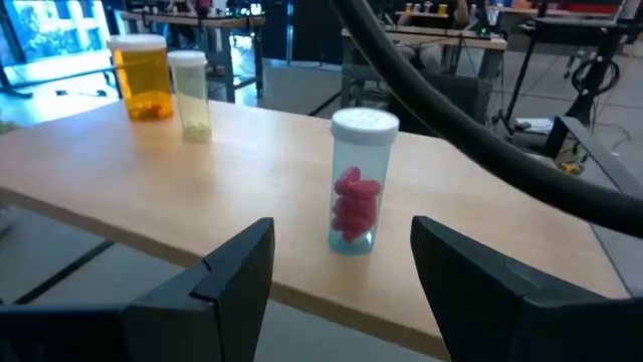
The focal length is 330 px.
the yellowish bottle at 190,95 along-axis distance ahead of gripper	15.5 centimetres
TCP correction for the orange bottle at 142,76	15.7 centimetres to the left, 4.1 centimetres up
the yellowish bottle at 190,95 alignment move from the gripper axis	10.8 centimetres to the left, 2.9 centimetres up
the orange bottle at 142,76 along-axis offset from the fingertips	18.4 centimetres
